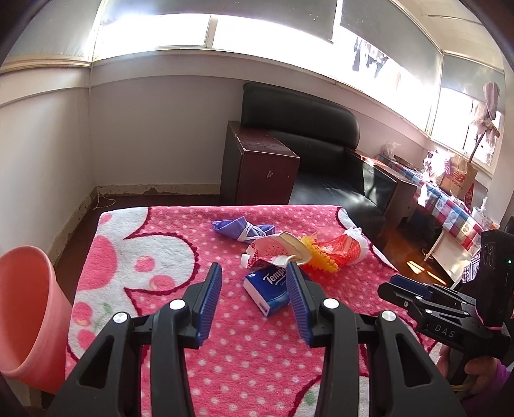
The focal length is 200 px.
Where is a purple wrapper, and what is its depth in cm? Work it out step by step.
Location: (241, 226)
Edge pixels: (239, 241), (246, 219)
Size in pixels = sqrt((246 - 239)**2 + (241 - 219)**2) = 23 px
Actual size ~ 3.7 cm
Distance = focal length * actual size / size in pixels = 200 * 3.7 / 23 = 32.2 cm
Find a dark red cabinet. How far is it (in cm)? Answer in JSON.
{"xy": [260, 167], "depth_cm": 58.4}
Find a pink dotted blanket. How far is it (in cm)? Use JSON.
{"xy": [251, 346], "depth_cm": 18.1}
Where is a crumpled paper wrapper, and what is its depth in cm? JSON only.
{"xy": [273, 248], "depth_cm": 25.2}
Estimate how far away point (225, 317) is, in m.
0.21
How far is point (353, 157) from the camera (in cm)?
104.7
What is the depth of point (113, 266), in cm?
21.8
